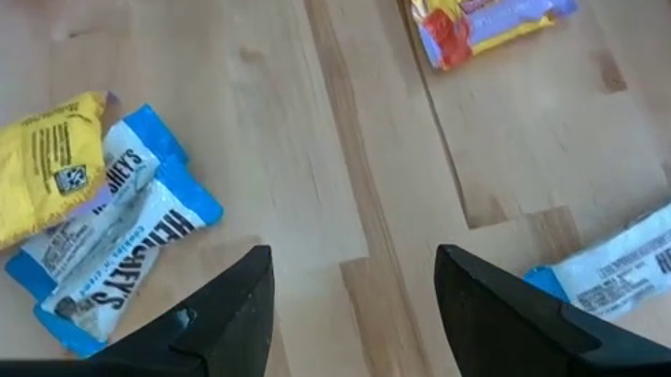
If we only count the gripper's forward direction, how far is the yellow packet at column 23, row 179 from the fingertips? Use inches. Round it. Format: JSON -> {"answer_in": 3}
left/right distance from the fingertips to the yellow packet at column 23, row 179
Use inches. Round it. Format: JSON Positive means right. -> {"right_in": -5}
